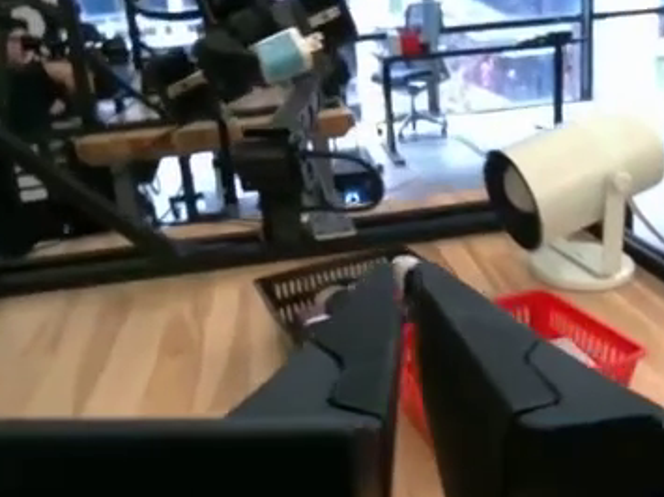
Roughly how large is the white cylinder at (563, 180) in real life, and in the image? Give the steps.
True span ~ 17.2 cm
Edges: (495, 208), (662, 140)
Span in the image = sqrt((662 - 495)**2 + (208 - 140)**2) = 180 px
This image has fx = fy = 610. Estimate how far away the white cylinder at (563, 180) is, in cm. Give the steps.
Distance from the camera = focal length * true span / span in the image = 610 * 17.2 / 180 = 58.3 cm
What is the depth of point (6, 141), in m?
0.657
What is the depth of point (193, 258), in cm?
72.1
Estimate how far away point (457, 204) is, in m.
0.821
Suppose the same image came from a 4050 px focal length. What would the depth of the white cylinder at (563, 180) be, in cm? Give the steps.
Distance from the camera = focal length * true span / span in the image = 4050 * 17.2 / 180 = 387.0 cm
